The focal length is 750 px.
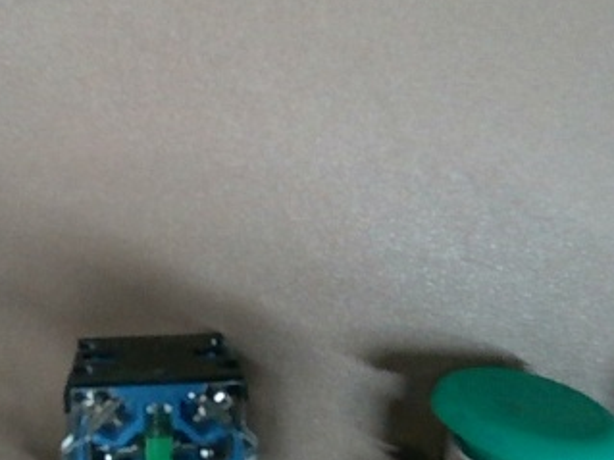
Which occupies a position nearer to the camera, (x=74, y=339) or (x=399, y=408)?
(x=74, y=339)

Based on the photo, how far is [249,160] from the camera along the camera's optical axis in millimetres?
160

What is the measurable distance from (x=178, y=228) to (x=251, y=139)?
0.080ft

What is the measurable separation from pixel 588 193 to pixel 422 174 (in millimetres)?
40

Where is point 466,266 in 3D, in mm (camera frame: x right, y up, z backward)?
(36, -8, -178)

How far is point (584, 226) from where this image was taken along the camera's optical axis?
183 mm

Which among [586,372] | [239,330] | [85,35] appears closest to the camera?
[85,35]

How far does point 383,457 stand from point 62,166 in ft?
0.334

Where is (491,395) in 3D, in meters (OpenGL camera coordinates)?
(0.039, -0.036, -0.169)

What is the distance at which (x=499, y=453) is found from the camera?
0.156 m

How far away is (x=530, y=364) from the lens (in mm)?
187

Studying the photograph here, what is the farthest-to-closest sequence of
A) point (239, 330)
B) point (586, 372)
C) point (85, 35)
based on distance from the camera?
point (586, 372) → point (239, 330) → point (85, 35)

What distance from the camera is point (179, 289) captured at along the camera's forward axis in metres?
0.162

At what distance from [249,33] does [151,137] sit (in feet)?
0.097

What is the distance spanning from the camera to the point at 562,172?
179 mm

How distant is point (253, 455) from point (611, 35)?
119mm

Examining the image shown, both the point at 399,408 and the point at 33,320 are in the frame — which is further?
the point at 399,408

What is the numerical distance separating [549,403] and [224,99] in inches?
3.73

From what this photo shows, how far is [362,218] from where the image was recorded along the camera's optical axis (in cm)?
16.9

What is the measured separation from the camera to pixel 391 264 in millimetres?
173

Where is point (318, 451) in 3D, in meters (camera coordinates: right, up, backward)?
(0.002, -0.052, -0.178)

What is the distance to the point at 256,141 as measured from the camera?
15.9 centimetres
